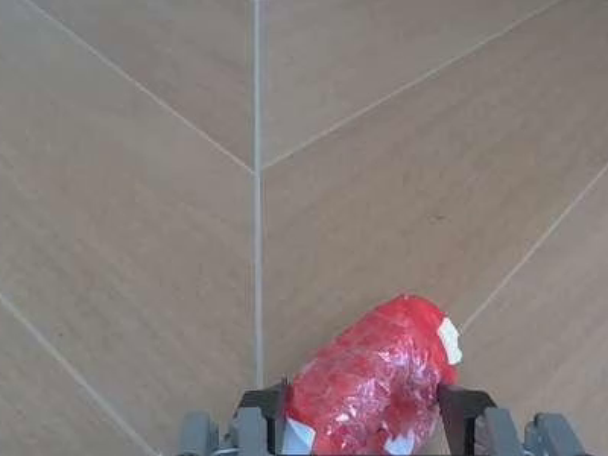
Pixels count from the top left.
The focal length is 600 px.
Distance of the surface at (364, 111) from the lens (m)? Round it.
0.39 m
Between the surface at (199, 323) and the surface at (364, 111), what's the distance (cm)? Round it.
19 cm
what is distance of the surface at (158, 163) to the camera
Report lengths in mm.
323 mm
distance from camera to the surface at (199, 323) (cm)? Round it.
26 cm
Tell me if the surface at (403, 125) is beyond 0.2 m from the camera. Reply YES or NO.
YES
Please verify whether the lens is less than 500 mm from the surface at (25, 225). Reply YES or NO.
YES
